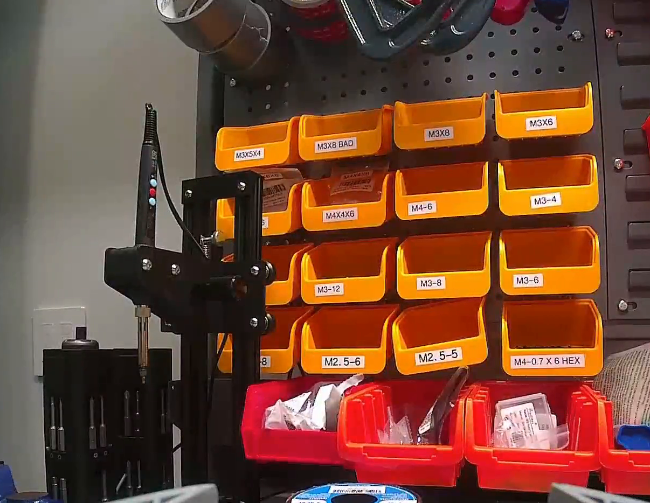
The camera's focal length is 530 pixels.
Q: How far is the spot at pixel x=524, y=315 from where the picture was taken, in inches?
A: That's 19.3 in.
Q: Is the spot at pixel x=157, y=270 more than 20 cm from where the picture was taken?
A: Yes
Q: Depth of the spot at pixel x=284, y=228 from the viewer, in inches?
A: It's 22.5 in away.
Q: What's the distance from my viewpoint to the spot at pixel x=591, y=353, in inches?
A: I'd estimate 17.4 in.
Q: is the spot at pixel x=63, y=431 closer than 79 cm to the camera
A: Yes
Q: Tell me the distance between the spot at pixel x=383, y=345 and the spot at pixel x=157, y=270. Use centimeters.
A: Looks like 22.1 cm.
